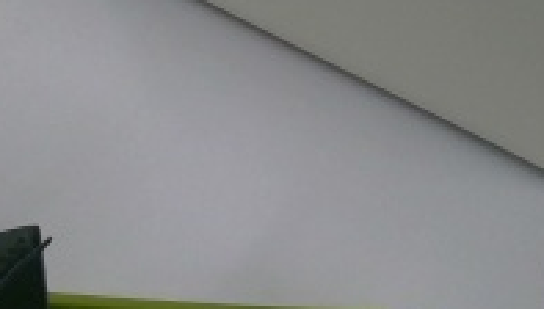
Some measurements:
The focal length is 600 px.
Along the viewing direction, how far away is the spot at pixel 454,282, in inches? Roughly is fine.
8 in
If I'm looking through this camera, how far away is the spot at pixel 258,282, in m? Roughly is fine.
0.19 m
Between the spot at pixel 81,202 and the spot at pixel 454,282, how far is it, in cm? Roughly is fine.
13 cm
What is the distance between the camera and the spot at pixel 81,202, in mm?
199 mm
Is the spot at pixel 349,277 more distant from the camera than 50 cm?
no
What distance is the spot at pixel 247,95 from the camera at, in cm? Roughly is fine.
25 cm
